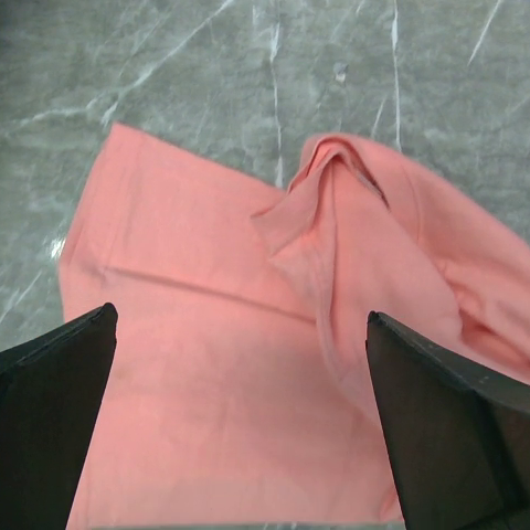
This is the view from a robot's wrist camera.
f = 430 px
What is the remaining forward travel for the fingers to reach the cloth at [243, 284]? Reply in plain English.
0.122 m more.
